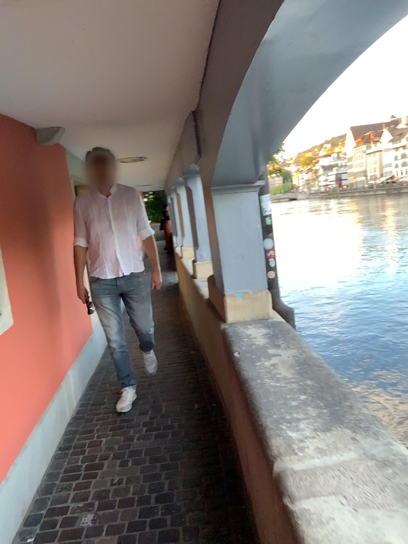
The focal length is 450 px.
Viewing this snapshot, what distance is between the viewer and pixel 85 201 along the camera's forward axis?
11.3ft

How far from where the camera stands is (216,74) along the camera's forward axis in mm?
1649

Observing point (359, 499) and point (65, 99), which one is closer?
point (359, 499)

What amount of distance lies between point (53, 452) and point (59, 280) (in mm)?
1281

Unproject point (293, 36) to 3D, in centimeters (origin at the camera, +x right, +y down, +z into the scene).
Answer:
(19, -48, 94)

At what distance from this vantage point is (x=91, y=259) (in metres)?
3.53

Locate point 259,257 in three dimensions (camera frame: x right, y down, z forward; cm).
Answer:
(36, -6, 294)

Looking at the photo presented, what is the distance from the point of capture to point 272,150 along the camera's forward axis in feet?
6.77

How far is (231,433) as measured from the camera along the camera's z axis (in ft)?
7.04

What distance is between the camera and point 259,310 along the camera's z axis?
2918 millimetres

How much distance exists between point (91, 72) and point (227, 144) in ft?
2.10

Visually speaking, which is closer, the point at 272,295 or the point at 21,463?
the point at 21,463

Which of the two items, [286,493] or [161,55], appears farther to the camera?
[161,55]

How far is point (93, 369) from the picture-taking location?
422 centimetres

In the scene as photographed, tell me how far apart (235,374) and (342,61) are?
1421 mm

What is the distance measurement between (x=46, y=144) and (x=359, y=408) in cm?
294

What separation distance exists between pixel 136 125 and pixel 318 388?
2308 millimetres

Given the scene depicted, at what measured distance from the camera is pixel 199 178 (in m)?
2.70

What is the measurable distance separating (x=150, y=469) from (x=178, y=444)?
30 cm

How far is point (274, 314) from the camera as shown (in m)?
2.95

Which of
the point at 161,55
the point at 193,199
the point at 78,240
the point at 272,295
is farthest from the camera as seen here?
the point at 193,199

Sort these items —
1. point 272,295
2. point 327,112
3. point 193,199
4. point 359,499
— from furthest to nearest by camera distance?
point 193,199
point 272,295
point 327,112
point 359,499

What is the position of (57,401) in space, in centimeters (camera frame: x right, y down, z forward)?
(-96, 90, 299)
